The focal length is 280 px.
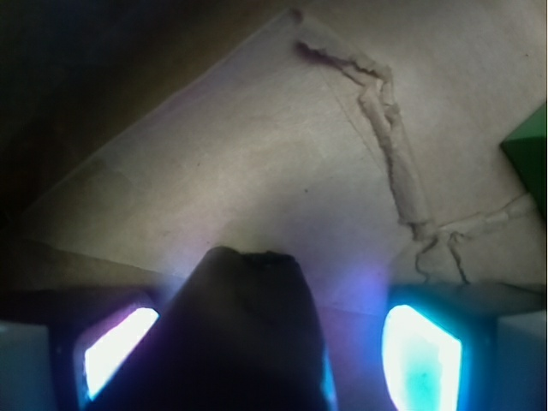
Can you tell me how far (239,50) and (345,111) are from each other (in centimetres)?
2.7

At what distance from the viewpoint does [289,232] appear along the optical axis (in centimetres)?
6.2

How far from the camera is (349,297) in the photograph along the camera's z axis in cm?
6.3

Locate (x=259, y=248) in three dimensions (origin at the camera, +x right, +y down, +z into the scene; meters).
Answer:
(0.000, 0.009, 0.063)

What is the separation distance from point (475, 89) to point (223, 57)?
5.6cm

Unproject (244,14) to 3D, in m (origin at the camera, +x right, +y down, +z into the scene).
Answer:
(-0.004, -0.043, 0.061)

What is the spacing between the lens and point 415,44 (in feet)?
0.19

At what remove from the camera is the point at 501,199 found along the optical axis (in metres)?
0.06

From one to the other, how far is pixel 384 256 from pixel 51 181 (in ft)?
0.26

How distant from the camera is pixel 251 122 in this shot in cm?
6.2

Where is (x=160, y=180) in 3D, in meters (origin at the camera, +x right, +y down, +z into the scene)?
(-0.023, -0.007, 0.064)

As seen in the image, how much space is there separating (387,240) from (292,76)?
0.04 metres

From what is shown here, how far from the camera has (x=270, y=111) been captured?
62mm

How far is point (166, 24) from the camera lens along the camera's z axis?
61 millimetres

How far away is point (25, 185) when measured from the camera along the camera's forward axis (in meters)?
0.07

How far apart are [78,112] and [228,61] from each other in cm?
3.7

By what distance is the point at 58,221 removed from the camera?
6.7 centimetres

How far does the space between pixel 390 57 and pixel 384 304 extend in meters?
0.05
